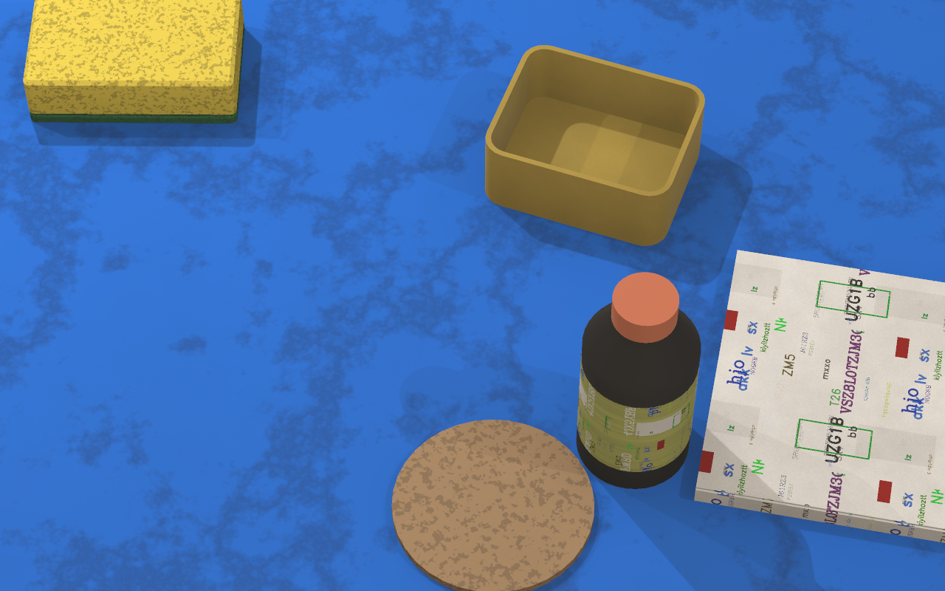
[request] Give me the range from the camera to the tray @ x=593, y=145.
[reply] About 136 centimeters.
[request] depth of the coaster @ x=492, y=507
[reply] About 122 centimeters.
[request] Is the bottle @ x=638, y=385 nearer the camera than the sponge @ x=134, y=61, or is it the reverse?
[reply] The bottle.
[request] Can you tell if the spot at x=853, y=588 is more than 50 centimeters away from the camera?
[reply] Yes.
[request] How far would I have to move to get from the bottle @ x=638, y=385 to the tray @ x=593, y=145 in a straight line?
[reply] About 22 centimeters.
